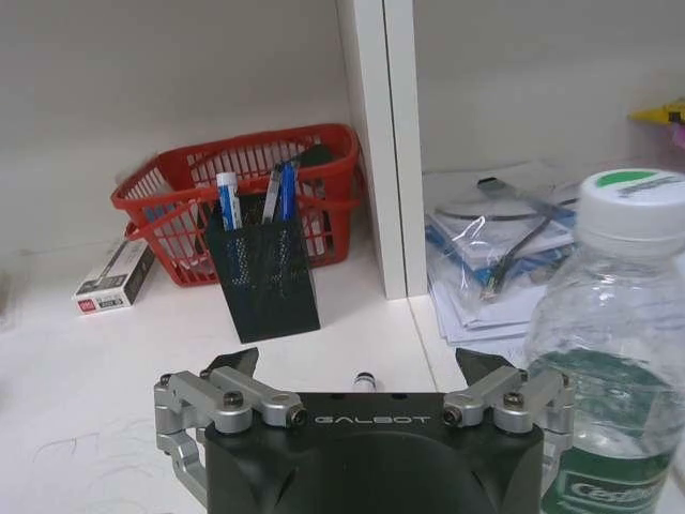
how far away is the red plastic basket at (334,184) from the camera in this shot
[millimeters] Roughly is fine. Number only. Answer: 398
From the dark pen at (364,379), how far is point (578,284) in millimeters? Roughly is fine. Number only. Answer: 183
Depth to the dark pen at (364,379), please. [millimeters] Roughly is fine. Number only. Answer: 295
In this picture, how far from the camera is point (27,121) in millimeters? Roughly is fine. Number only. Answer: 516
At what distance from the camera does point (469,31) appear in millimeters? Roughly is fine. Number only. Answer: 492
How far is point (578,284) from me, looking through this camera in millimeters? Roughly is fine. Number only. Answer: 142
How far away from the viewer does point (139,229) sit in millimeters? Roughly is fine. Number only. Answer: 412
